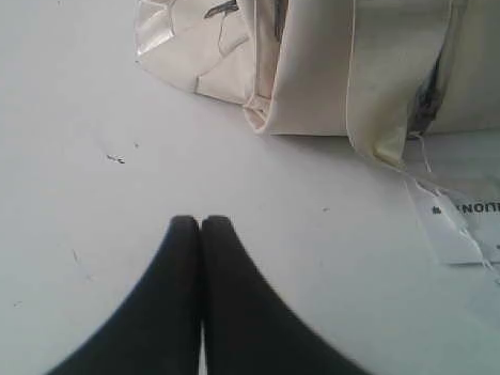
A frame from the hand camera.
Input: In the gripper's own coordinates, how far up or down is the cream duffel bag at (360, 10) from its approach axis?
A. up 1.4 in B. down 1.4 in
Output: A
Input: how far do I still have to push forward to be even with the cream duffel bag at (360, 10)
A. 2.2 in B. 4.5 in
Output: B
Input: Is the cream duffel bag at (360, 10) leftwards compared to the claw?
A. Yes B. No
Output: B
